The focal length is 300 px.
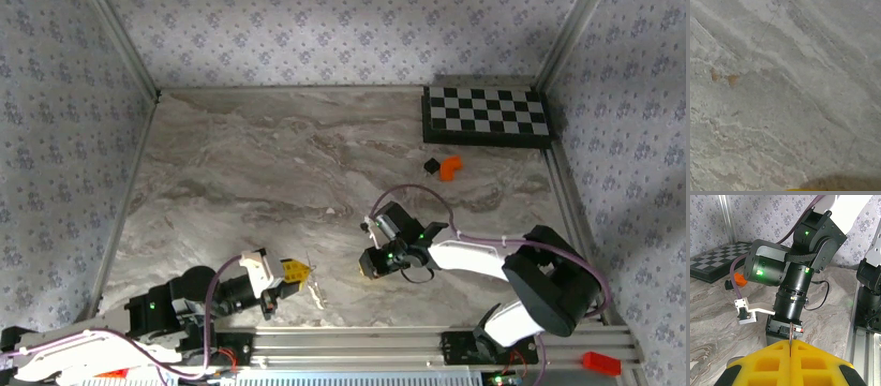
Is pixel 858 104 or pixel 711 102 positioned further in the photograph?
pixel 711 102

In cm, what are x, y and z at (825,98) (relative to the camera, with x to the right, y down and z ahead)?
(1.2, 0.1, 9.1)

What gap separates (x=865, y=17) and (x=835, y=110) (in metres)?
0.027

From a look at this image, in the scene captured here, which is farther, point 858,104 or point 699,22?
point 699,22

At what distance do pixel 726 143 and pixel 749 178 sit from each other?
1.5 cm

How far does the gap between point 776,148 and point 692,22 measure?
5.4cm

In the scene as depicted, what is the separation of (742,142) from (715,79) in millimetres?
24

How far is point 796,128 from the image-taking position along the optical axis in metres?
0.094

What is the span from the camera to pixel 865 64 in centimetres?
8.6

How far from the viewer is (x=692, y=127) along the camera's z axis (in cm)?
11.1

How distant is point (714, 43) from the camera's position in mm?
106

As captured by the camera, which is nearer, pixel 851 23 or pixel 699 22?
pixel 851 23

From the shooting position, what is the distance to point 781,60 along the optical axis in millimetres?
96

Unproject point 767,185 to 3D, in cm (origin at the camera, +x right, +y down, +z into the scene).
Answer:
(-0.6, 3.0, 9.9)

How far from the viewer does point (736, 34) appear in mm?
102

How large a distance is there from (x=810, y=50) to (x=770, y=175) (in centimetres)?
4.2

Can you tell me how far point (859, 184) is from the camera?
0.087 metres

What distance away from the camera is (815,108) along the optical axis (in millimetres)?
92

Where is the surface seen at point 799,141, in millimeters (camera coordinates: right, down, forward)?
(4, 14, 94)

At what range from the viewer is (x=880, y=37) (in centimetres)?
8.5

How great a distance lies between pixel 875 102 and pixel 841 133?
0.013 meters
